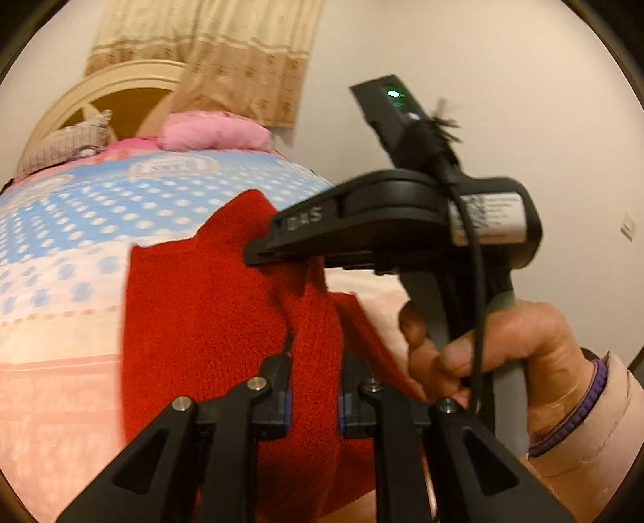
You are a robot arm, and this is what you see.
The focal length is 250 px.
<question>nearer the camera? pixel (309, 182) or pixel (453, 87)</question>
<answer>pixel (309, 182)</answer>
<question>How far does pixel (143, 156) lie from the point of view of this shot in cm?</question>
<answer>74.4</answer>
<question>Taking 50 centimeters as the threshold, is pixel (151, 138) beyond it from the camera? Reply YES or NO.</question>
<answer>YES</answer>
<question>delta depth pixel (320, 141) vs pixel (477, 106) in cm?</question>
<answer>88.4</answer>
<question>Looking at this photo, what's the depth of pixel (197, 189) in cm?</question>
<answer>53.7</answer>
